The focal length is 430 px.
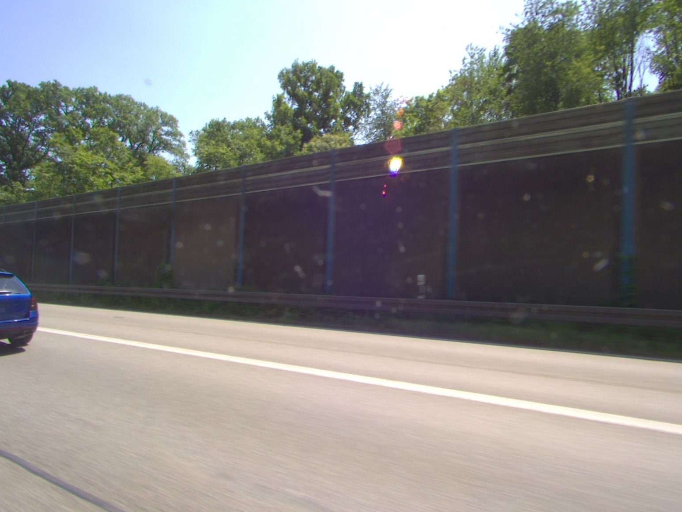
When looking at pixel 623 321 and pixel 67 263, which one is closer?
pixel 623 321

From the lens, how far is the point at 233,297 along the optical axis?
45.6ft

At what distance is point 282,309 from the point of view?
13.5 metres

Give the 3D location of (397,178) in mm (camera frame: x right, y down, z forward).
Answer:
(1627, -2120, 12317)

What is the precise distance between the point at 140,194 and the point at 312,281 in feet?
34.2

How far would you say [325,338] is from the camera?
9.21 m

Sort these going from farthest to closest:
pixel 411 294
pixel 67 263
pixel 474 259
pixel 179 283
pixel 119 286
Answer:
pixel 67 263, pixel 119 286, pixel 179 283, pixel 411 294, pixel 474 259

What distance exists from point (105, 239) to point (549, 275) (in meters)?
19.4

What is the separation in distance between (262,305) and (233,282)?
2.56 metres

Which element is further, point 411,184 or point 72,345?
point 411,184

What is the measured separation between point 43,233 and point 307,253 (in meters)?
18.3

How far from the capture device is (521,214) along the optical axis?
10.3m

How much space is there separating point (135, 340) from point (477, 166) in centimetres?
889

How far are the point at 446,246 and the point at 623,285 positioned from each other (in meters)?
4.16

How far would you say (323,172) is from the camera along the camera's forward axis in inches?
549

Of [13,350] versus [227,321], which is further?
[227,321]

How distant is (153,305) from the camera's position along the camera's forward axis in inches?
639

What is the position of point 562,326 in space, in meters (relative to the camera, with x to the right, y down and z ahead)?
(4.67, 1.43, 8.89)

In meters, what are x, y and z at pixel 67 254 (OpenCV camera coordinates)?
(-13.89, -0.06, 22.87)

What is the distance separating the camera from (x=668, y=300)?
858cm

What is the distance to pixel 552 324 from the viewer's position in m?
9.09

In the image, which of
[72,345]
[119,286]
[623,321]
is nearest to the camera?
[623,321]

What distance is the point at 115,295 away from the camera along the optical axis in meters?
18.4
